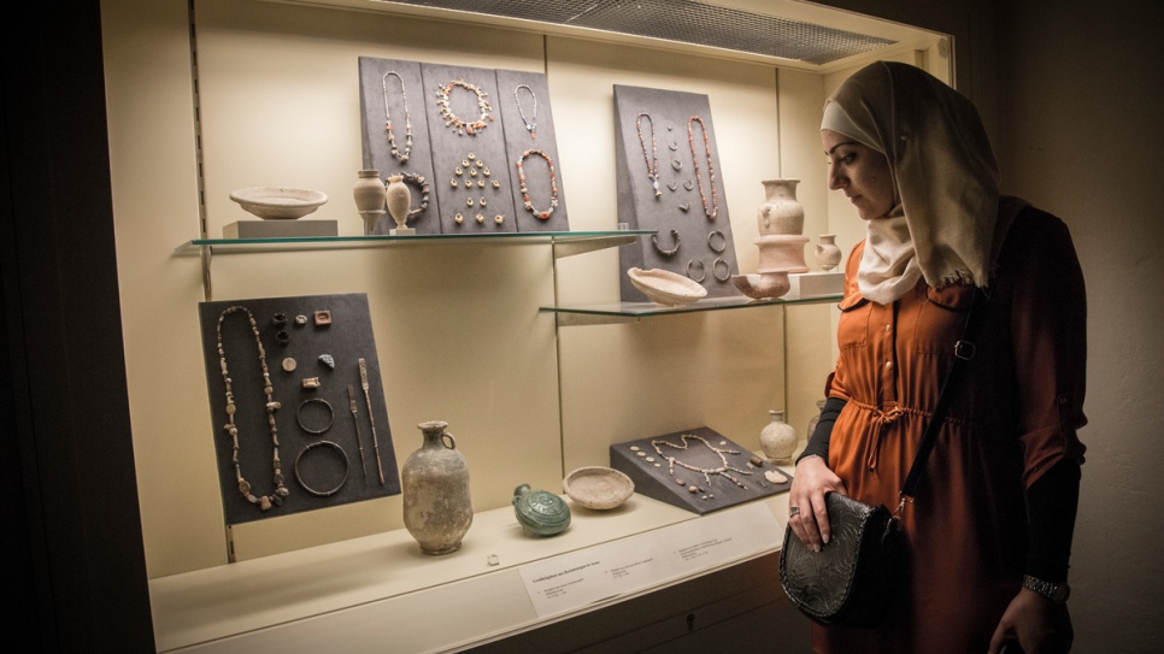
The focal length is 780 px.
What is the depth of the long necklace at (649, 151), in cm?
287.1
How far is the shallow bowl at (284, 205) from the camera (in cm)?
201.0
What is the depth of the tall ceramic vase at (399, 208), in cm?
217.8
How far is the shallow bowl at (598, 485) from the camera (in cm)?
262.5
